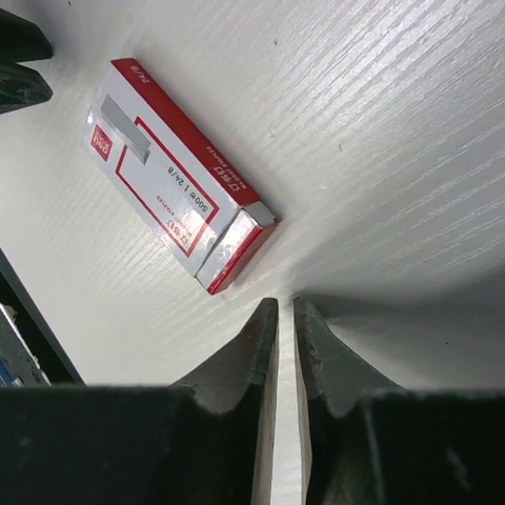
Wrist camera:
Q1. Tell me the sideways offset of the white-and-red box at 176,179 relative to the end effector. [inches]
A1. Left by 1.4 inches

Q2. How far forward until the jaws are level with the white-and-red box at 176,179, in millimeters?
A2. 31 millimeters

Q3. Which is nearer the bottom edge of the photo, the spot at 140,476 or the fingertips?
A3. The spot at 140,476

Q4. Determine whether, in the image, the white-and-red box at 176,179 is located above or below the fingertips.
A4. Above

